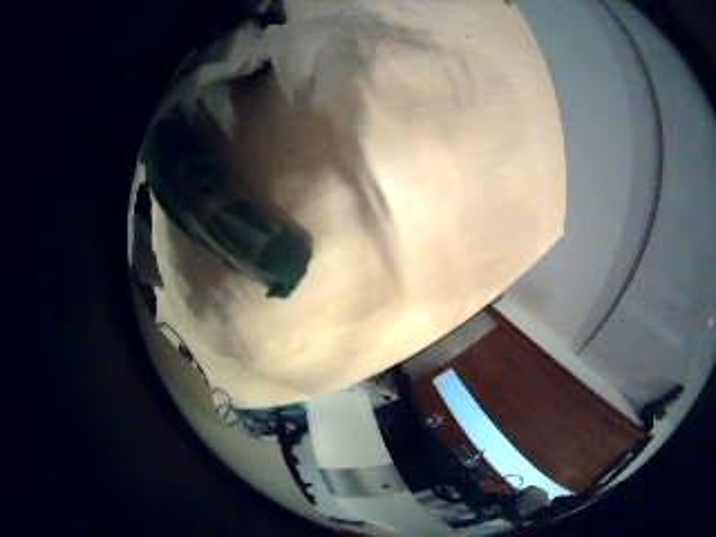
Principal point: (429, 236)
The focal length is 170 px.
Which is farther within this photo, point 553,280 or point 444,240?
point 553,280

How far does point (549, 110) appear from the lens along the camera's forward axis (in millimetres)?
108

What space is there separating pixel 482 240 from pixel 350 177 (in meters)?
0.09

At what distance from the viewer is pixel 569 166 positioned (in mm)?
447

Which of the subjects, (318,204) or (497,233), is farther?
(497,233)

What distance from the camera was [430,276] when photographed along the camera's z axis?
0.351ft

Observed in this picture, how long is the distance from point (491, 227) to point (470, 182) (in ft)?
0.12

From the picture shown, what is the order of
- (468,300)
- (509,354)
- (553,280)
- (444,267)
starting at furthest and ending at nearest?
1. (509,354)
2. (553,280)
3. (468,300)
4. (444,267)

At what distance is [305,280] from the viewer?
0.07 metres

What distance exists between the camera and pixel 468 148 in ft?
0.29

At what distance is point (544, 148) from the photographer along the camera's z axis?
4.65 inches

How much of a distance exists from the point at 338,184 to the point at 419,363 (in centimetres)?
160.0

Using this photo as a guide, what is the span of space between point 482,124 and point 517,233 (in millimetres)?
92

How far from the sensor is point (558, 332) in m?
0.85

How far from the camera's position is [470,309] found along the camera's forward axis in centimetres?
14.0

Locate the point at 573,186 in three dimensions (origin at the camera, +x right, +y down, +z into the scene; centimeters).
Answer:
(51.6, -17.8, 46.7)

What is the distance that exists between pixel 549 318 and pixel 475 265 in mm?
1205

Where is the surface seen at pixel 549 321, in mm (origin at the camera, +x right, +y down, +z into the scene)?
(804, 569, 899)

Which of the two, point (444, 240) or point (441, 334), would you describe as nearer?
point (444, 240)

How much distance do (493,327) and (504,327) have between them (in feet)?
0.32

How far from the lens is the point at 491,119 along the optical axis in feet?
0.29

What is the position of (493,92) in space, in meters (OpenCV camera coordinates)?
(0.041, -0.092, 0.082)

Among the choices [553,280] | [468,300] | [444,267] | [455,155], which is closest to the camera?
[455,155]
